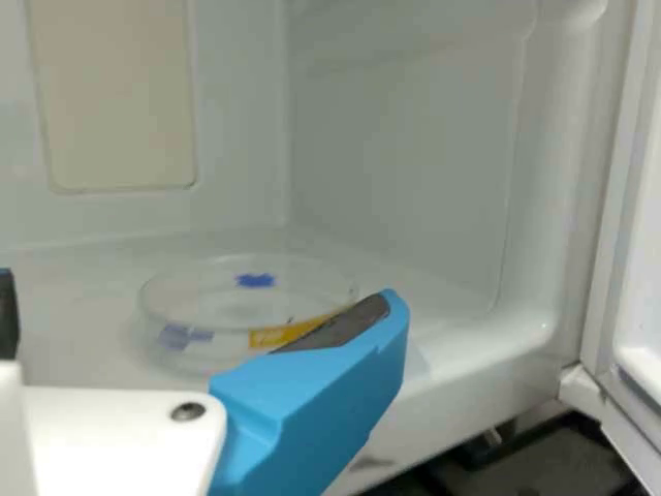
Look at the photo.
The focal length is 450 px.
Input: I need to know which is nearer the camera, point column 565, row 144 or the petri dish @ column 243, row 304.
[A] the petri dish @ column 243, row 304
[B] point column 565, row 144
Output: B
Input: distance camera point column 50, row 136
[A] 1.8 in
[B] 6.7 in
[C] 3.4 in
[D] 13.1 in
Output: D
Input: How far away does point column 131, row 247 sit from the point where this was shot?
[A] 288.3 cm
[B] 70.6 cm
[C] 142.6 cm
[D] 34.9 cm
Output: D
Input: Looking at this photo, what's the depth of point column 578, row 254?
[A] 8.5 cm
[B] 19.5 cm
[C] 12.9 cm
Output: B
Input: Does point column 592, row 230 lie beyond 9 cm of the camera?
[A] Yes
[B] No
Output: A
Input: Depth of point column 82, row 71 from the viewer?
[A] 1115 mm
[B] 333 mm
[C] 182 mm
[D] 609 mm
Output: B
